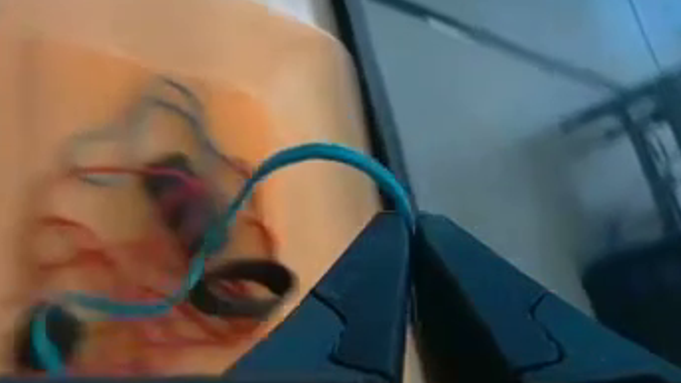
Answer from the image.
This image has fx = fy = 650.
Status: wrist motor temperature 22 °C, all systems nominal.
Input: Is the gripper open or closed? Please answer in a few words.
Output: Closed, with its fingertips together.
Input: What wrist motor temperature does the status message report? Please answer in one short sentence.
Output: The reported wrist motor temperature is 22 °C.
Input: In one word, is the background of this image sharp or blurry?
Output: Blurry
Input: Is the point at (548, 344) set back farther from the camera than the bin at (26, 40)?
Output: no
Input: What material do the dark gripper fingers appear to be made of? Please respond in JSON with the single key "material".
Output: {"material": "plastic"}
